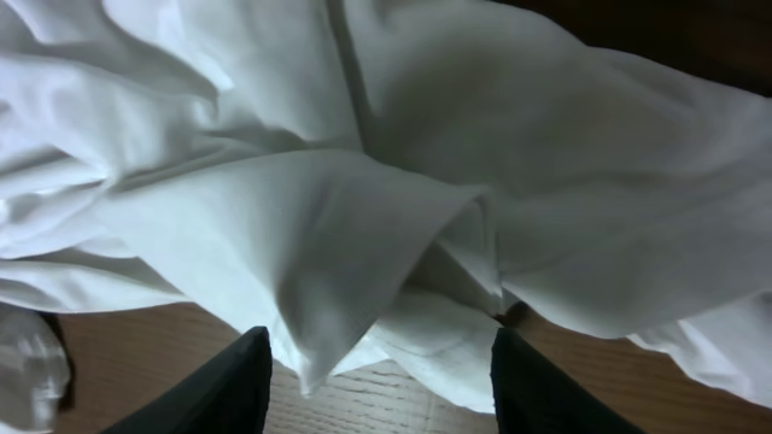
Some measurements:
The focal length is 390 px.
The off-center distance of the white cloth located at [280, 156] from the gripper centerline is 1 in to the left.
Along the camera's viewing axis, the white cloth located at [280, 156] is 4 in out.
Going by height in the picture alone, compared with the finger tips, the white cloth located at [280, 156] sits higher.
